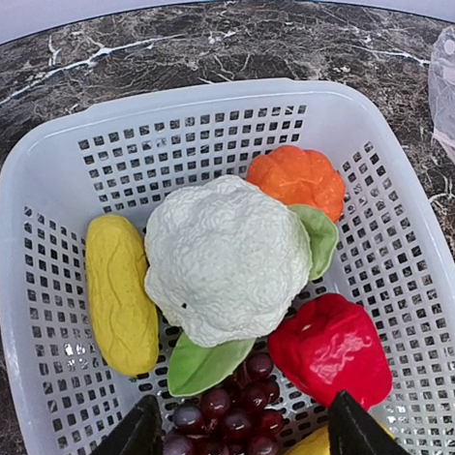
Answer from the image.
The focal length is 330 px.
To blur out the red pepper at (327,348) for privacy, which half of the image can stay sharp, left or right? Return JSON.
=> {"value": "left"}
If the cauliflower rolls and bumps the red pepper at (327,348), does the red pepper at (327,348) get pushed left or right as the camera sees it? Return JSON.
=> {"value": "right"}
